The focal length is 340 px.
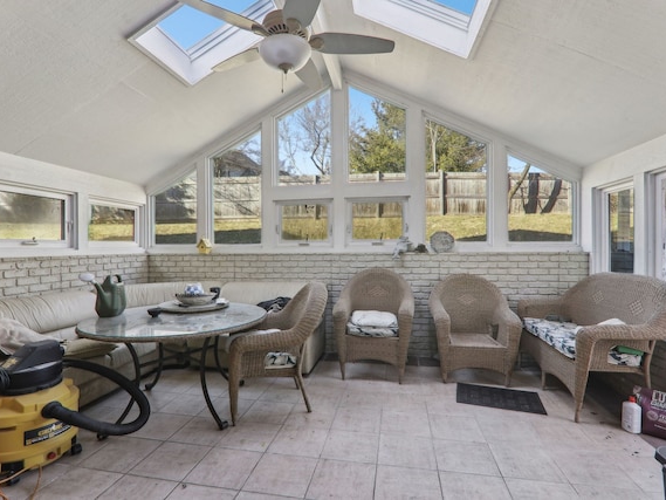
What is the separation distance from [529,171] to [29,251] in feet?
17.3

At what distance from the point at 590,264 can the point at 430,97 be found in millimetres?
2500

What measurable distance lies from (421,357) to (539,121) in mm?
2697

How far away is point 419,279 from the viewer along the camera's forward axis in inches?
154

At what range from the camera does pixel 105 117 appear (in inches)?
128

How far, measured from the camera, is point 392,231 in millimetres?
4190

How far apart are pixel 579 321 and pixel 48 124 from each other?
5.06 meters

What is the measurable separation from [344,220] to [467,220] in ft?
4.78

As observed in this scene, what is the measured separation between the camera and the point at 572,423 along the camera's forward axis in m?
2.41

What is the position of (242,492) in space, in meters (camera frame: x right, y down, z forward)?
(-0.46, 1.24, 1.75)

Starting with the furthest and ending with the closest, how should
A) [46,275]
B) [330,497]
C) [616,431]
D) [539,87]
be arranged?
[46,275] > [539,87] > [616,431] > [330,497]

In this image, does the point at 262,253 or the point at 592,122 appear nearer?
the point at 592,122

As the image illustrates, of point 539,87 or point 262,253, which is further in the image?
point 262,253

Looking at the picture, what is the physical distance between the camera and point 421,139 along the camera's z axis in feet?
13.4

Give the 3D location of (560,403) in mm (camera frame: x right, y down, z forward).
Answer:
(1804, 1218, 2715)

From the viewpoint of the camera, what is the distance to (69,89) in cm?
275

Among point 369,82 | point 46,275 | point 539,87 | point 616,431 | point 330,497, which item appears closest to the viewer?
point 330,497

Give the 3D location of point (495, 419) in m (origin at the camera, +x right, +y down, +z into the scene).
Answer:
(1.17, 1.22, 2.47)

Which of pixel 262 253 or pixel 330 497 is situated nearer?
pixel 330 497

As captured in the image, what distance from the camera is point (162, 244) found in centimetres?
479

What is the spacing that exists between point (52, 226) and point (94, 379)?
1887 mm

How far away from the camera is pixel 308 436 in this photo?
227cm

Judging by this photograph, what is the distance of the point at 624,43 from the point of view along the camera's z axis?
79.3 inches
